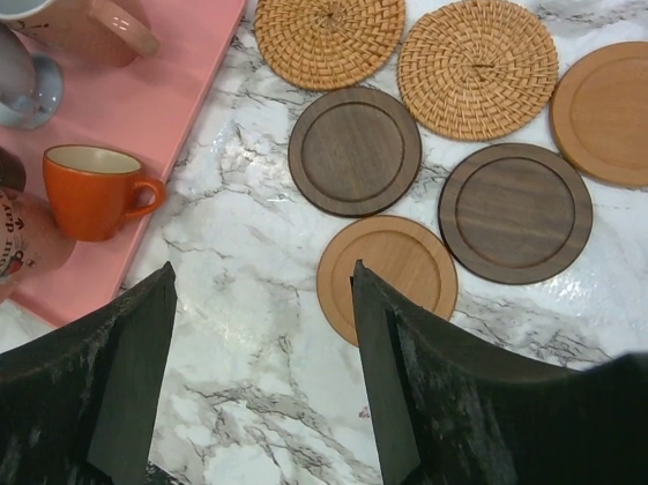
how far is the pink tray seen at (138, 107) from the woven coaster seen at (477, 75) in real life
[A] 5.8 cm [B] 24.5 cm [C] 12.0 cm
[B] 24.5 cm
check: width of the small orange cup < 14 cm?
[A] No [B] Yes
[B] Yes
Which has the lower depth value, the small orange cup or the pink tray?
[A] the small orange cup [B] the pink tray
[A] the small orange cup
